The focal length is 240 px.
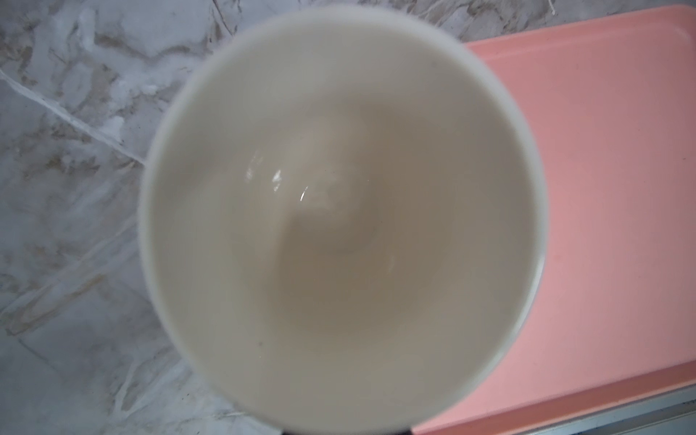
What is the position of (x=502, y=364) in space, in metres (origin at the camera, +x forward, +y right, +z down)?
(0.192, 0.125, 0.099)

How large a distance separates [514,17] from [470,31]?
0.127 ft

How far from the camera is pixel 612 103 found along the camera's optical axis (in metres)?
0.199

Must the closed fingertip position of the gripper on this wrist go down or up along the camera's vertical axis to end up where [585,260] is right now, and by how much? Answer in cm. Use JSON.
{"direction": "up", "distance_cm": 2.8}

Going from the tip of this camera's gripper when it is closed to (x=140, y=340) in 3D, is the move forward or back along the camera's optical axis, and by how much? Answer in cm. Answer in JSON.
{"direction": "forward", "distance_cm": 8.9}

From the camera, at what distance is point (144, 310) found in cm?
18.4

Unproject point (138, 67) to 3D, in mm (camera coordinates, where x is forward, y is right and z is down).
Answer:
(187, -157, -116)

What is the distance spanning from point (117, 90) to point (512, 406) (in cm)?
38.1

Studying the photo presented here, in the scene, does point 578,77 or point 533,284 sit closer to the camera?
point 533,284

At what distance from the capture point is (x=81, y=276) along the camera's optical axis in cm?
18.2

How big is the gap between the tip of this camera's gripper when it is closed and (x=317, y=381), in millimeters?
26

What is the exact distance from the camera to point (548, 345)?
0.193 metres

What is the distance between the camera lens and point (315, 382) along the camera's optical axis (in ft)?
0.230

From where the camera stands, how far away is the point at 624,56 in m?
0.200

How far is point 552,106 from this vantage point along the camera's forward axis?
197 millimetres

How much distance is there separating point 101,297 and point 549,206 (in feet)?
1.157

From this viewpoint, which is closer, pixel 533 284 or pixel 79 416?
pixel 533 284

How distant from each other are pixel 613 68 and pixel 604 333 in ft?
0.661

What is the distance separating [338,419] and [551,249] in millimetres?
217

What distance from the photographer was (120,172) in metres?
0.185

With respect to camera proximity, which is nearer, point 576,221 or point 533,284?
point 533,284

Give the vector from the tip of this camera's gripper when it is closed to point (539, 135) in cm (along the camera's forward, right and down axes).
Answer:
(10.2, 15.9, -12.2)

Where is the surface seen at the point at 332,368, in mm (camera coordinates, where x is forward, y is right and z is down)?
(75, -3, 40)

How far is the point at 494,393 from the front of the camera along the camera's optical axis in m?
0.191

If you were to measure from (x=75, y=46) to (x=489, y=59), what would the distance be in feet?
1.046
